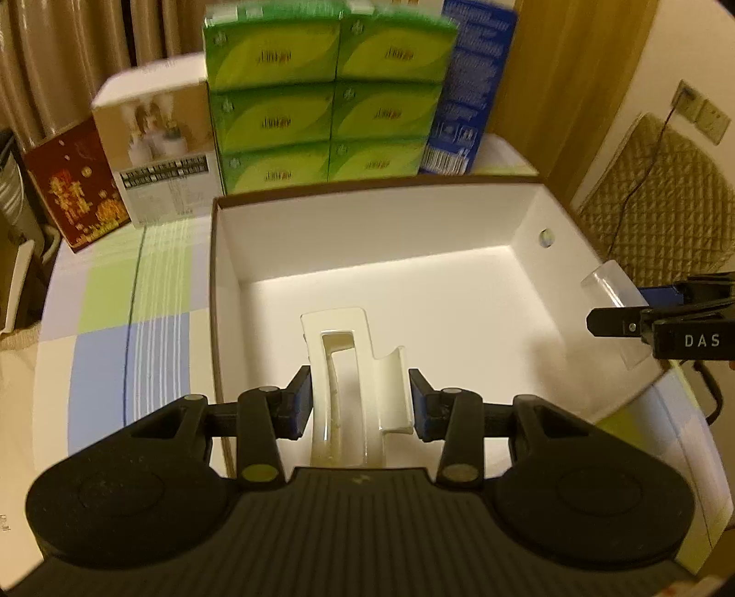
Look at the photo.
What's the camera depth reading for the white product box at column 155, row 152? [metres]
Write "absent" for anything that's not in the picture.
0.300 m
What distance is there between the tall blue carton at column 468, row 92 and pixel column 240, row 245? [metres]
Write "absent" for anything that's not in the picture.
0.332 m
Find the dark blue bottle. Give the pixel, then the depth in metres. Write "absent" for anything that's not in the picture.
absent
